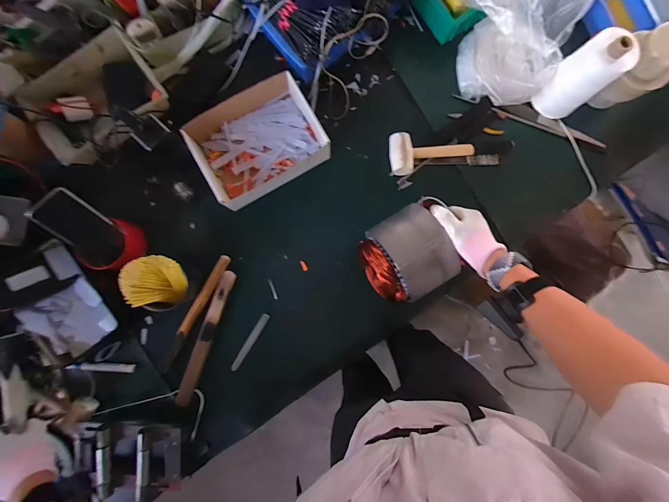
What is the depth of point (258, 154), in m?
0.60
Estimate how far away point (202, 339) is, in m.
0.63
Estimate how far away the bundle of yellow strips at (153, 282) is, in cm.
59.4
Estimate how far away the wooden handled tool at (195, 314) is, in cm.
63.6
